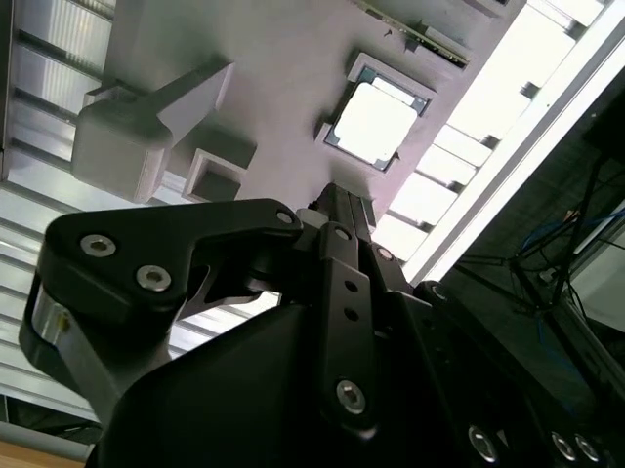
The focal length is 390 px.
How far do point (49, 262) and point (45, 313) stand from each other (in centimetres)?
1.3

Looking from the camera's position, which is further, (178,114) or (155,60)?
(155,60)

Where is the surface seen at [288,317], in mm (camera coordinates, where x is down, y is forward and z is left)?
(19, 87, 5)

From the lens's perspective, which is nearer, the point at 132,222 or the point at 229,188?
the point at 132,222

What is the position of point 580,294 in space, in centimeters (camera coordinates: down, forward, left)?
(20.3, 121.1, -85.3)

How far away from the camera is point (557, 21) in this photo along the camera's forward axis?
23.2 centimetres

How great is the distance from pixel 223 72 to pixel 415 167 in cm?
14.5

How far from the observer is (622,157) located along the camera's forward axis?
3.573 feet

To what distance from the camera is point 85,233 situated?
0.08 meters

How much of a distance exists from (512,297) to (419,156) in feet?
3.11

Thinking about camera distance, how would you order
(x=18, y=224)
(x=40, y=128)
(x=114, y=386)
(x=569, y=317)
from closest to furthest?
(x=114, y=386) < (x=40, y=128) < (x=18, y=224) < (x=569, y=317)

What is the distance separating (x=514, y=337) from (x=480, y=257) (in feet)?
1.57

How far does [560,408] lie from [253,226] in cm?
8.7

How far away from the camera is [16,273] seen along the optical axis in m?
0.35

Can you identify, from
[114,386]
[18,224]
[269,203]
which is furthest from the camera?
[18,224]

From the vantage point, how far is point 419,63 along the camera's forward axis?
24.1 centimetres

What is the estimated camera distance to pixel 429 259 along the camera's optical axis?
327 millimetres

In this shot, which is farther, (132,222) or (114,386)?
(132,222)

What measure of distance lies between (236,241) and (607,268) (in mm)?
1396

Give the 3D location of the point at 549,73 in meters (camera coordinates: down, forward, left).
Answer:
(-0.102, 0.247, -0.154)

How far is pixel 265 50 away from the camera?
24.1 centimetres

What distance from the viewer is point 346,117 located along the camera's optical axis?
24.6cm

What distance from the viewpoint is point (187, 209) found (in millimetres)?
100
